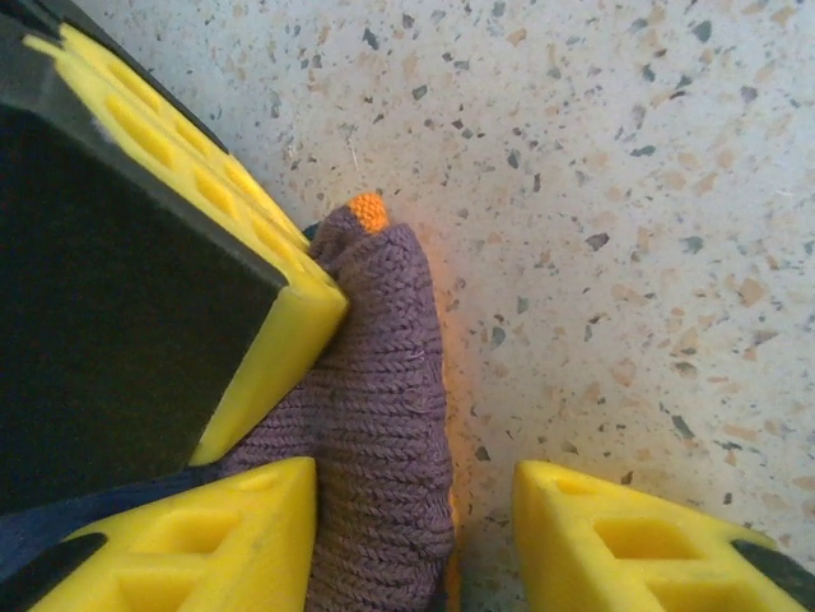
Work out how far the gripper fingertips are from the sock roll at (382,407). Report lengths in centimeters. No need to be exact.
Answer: 2 cm
